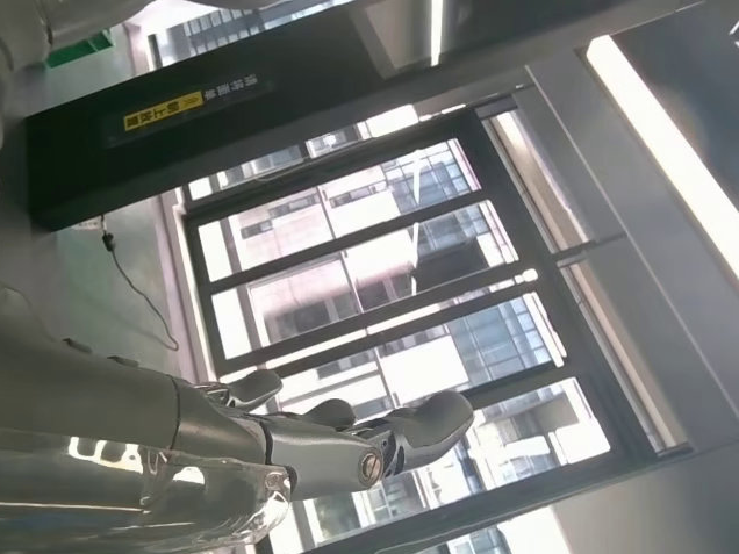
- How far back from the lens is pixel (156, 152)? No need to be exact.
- around 19 inches
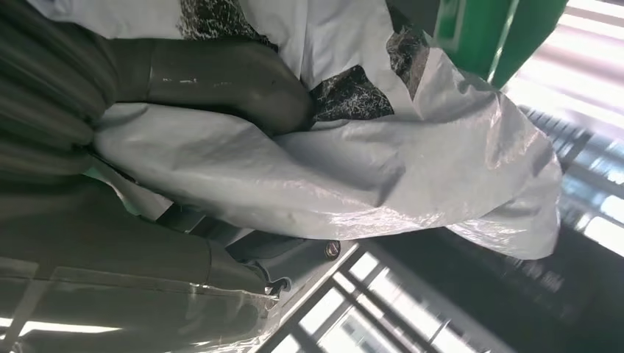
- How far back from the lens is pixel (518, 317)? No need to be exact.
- around 9 inches
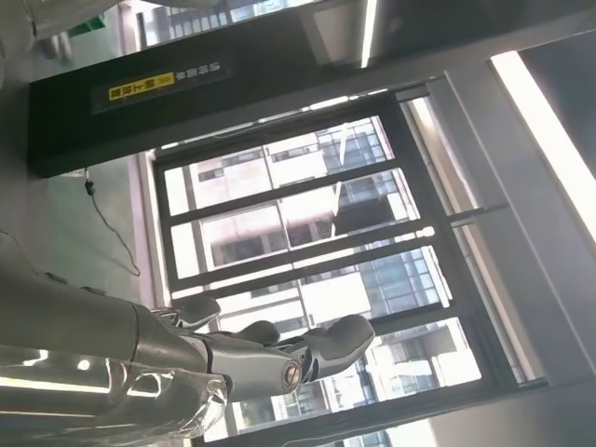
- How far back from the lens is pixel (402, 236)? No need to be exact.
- around 119 inches
